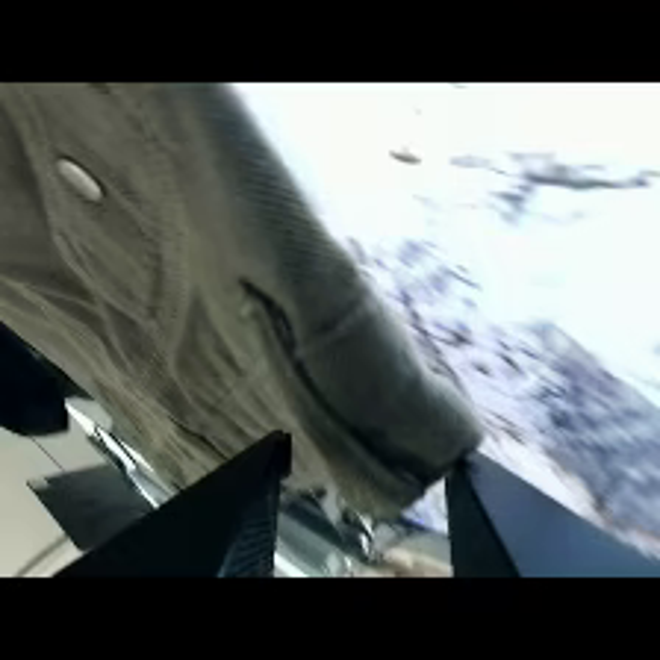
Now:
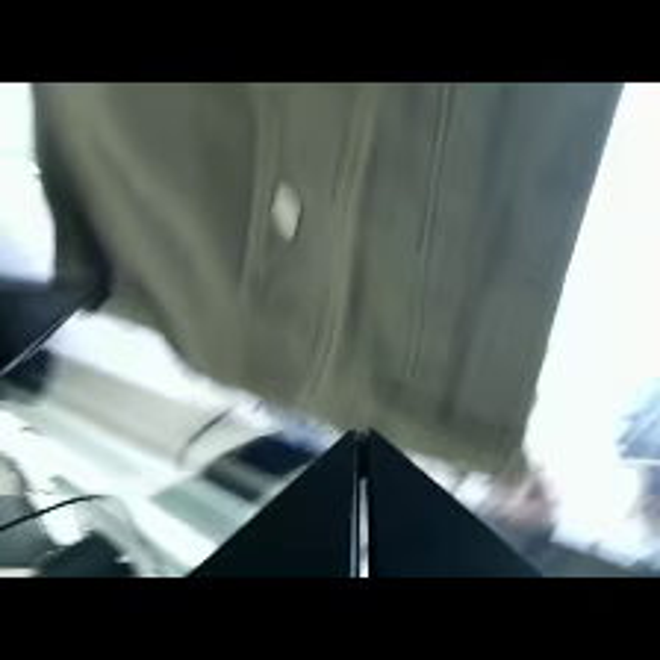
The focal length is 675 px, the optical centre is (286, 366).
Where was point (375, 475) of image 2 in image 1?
on the gripper
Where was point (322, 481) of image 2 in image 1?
on the gripper
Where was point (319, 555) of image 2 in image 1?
on the gripper
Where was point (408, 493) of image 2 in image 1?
on the gripper
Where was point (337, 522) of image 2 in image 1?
on the gripper
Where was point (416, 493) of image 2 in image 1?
on the gripper
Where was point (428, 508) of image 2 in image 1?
on the gripper
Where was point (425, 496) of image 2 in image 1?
on the gripper
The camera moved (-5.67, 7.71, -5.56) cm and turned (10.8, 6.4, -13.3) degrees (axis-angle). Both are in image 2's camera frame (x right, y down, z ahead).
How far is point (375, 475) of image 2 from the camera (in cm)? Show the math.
Match in image 1: it moves with the camera, so can't triangulate
Depth by eye ≈ 13.6 cm
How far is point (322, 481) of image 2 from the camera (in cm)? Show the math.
Match in image 1: it moves with the camera, so can't triangulate
Depth by eye ≈ 13.0 cm
